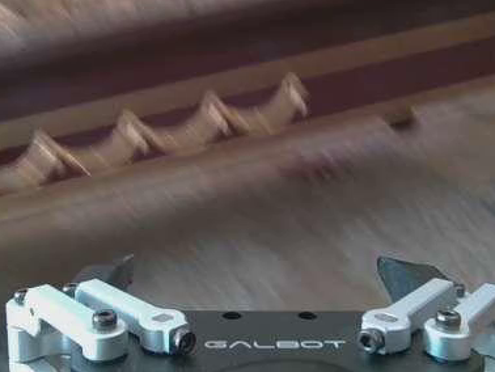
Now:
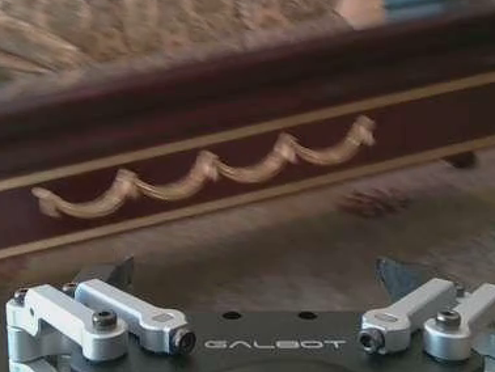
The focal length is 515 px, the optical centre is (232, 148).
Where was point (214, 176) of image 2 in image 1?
[138, 141]
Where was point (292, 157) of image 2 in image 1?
[221, 121]
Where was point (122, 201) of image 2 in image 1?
[40, 168]
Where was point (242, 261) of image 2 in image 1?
[183, 227]
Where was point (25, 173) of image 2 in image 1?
out of view
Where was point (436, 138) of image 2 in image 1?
[365, 99]
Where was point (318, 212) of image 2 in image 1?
[260, 176]
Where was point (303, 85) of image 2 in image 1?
[228, 45]
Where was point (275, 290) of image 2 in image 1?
[214, 254]
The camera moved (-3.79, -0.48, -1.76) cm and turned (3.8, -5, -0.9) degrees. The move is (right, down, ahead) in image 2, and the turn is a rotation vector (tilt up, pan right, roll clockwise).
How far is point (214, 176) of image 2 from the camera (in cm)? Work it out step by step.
In image 1: (138, 141)
Lens distortion: small
Corrected for the turn = (138, 141) rotated by (-3.8, 5, 0.9) degrees = (184, 174)
Shift in x = 184 - 214 = -30 px
Pixels from centre = 184 - 232 = -48 px
Depth = (focal length * move right - pixels from centre * move ahead) / shift = (515 * (-3.79) - (-48) * (-1.76)) / (-30) = (-1951.85 - 84.48) / (-30) = -2036.33 / (-30) = 67.9 cm
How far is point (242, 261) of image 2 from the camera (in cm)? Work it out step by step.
In image 1: (183, 227)
Lens distortion: small
Corrected for the turn = (183, 227) rotated by (-3.8, 5, 0.9) degrees = (226, 262)
Shift in x = 226 - 242 = -16 px
Pixels from centre = 226 - 232 = -6 px
Depth = (focal length * move right - pixels from centre * move ahead) / shift = (515 * (-3.79) - (-6) * (-1.76)) / (-16) = (-1951.85 - 10.56) / (-16) = -1962.41 / (-16) = 122.7 cm
